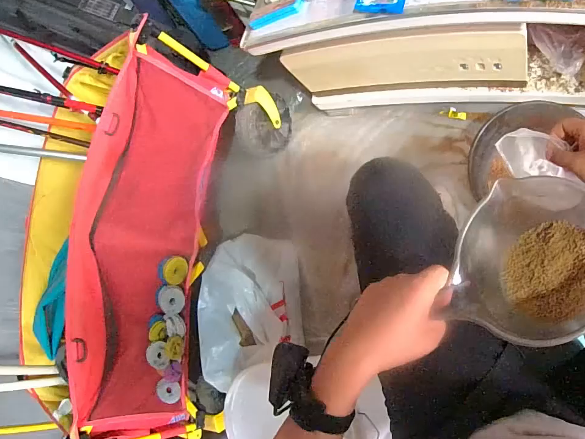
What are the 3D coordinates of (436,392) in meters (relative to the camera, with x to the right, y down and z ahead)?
(0.155, 0.200, 0.373)

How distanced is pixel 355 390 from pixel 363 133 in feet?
2.996

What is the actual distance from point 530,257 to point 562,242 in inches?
1.66

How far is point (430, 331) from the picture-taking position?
315 millimetres

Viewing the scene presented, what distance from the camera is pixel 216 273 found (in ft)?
3.362

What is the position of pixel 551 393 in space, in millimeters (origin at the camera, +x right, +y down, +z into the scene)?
(290, 210, 325)

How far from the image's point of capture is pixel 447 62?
0.759 meters

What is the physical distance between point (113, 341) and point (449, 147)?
0.946 m

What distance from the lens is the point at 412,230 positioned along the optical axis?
0.456 meters

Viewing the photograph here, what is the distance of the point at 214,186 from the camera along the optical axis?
1429 mm

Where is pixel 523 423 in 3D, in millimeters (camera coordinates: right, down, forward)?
(237, 228, 307)

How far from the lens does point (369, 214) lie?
1.584ft

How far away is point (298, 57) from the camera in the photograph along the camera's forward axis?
2.959 feet

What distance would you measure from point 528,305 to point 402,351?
6.58 inches

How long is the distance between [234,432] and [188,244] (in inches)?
17.11

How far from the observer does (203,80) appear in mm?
948

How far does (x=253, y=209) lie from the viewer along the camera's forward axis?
1311 mm
